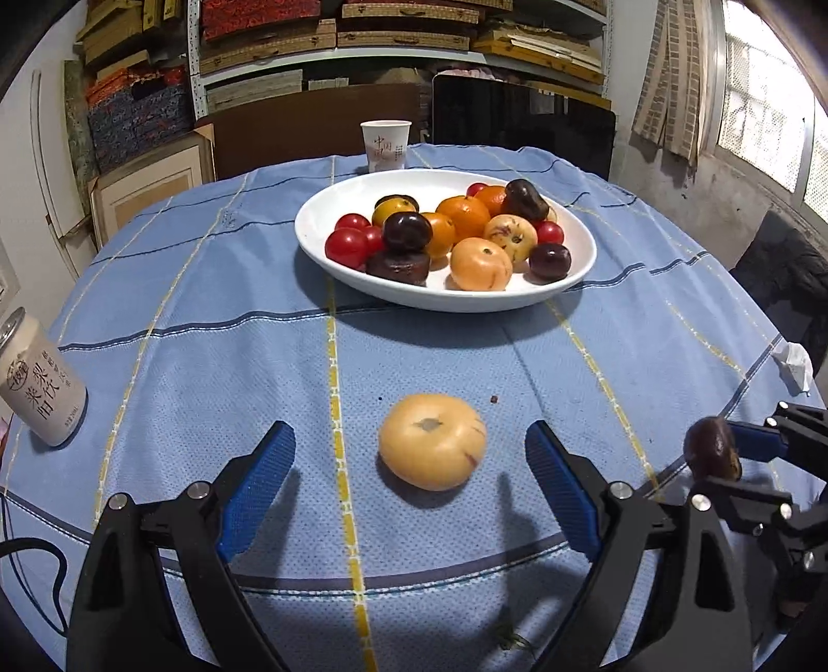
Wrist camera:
Input: When you look at this picture and think about how far things are from the camera, which would you say is nearer, the paper cup or the white oval plate?
Output: the white oval plate
Input: The white oval plate @ [321, 228] to the paper cup @ [386, 146], how far?
Output: approximately 0.225 m
Input: Determine the physical width of the pale orange round fruit.
Output: approximately 0.040 m
Input: Distance of the pale orange round fruit from the lens?
Output: approximately 0.110 m
